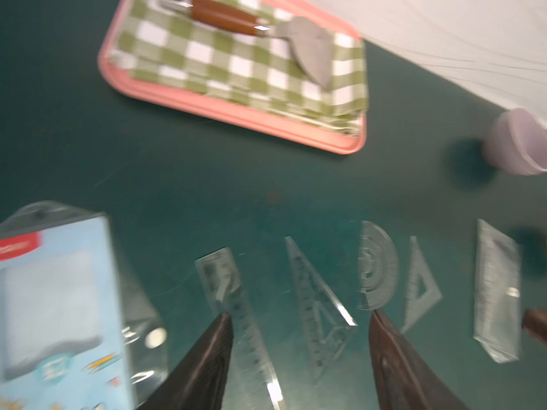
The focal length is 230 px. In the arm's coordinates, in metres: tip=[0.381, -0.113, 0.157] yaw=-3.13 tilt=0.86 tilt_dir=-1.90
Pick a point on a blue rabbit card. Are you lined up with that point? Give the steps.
Blue rabbit card: pixel (49, 305)
Spot straight below the gripper: (244, 301)
Offset right in the picture ≈ -0.147 m
Offset up in the picture ≈ 0.001 m
Picture right, in the arm's axes = (cos(yaw), sin(yaw)) = (cos(-3.13), sin(-3.13)) = (-1.000, -0.012)
Picture up, in the arm's axes = (-sin(yaw), cos(yaw)) = (0.012, -1.000)
Move = offset right · picture right + offset up · picture up = -0.147 · (-1.000, -0.012) + 0.001 · (0.012, -1.000) = (0.147, 0.001) m
Goal = tip + move = (0.381, -0.113) + (0.147, 0.001) = (0.528, -0.112) m
Length of the move = √(0.147² + 0.001²) = 0.147 m
Lined up (within 0.02 m)? 0.147 ≥ 0.02, so no
